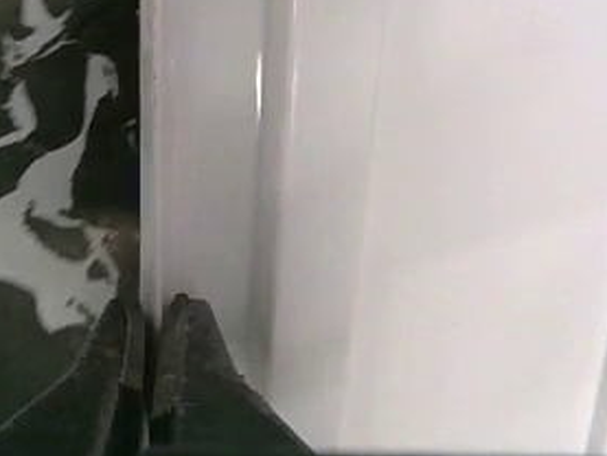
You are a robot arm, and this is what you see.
Prompt: Taking depth into account, what's the distance between the point at 388,237 and the point at 215,167 (cm)?
Response: about 3.7 centimetres

Prompt: Taking depth into account, what's the distance between the point at 303,329 and the point at 101,327 (cm)?
Response: about 6.6 centimetres

Prompt: Taking depth into account, what's the distance between the point at 117,178 and the point at 509,18 (cm)?
Response: about 7.7 centimetres

Prompt: depth of the point at 117,178
[cm]
Response: about 17.8 centimetres

Prompt: Is the point at 101,327 further back in the scene than the point at 303,329? Yes or no?
Response: no

Prompt: Which is the more distant of the point at 509,18 and the point at 430,439?
Response: the point at 430,439

Prompt: Judge whether the point at 215,167 lies more than 8 centimetres away from the camera. Yes or no?
Response: yes

Prompt: What is the depth value of the point at 388,237 (cm)?
Response: about 18.3 centimetres

